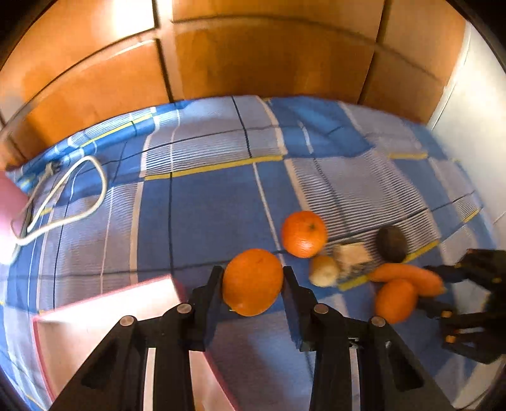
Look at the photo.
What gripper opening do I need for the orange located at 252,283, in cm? roughly 3.5 centimetres
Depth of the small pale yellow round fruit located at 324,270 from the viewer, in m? roughly 0.140 metres
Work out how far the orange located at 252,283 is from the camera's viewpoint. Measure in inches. roughly 4.1 inches
